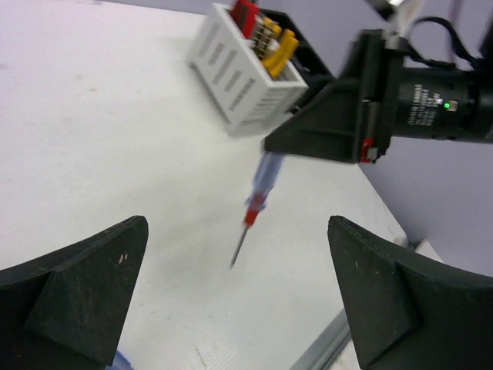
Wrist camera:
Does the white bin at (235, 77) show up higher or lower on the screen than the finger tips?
higher
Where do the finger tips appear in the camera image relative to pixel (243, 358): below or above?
above
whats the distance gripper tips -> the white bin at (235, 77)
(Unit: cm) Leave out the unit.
41.9
